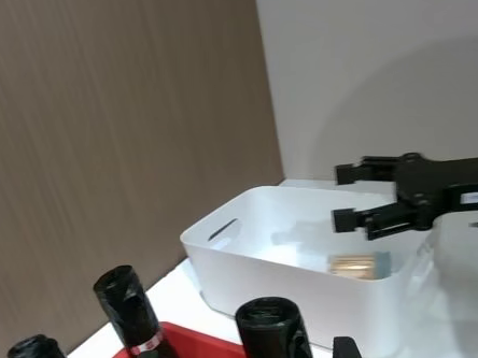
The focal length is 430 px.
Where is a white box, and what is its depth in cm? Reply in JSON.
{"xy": [266, 245], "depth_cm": 70.4}
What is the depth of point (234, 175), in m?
0.856
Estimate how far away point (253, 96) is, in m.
0.890
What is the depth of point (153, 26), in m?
0.653
